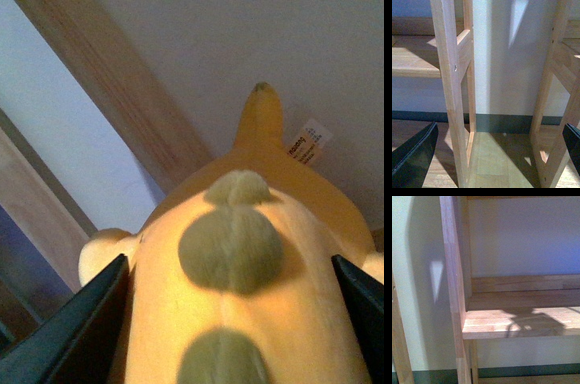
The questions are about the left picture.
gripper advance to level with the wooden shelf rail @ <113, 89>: 21 centimeters
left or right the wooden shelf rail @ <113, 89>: Left
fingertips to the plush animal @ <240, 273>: 3 centimeters
